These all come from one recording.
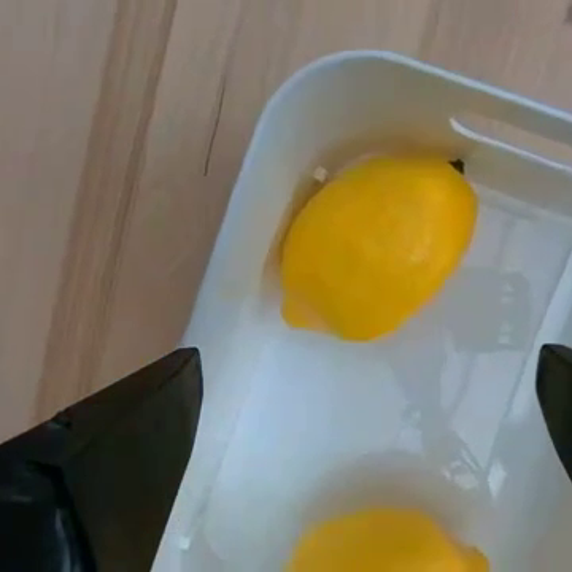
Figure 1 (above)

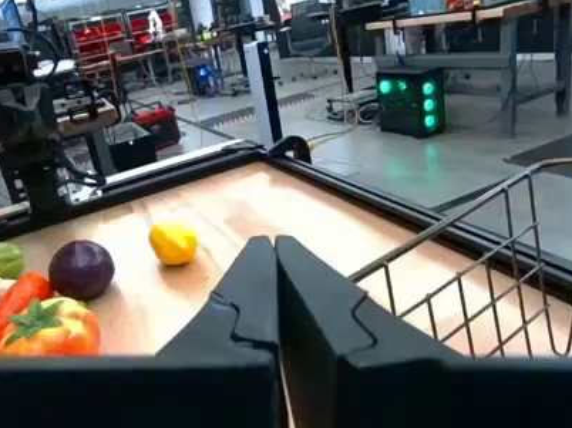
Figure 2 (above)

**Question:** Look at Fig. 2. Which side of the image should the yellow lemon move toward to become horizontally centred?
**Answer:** right

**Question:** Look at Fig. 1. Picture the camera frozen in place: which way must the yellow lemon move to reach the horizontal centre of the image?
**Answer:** left

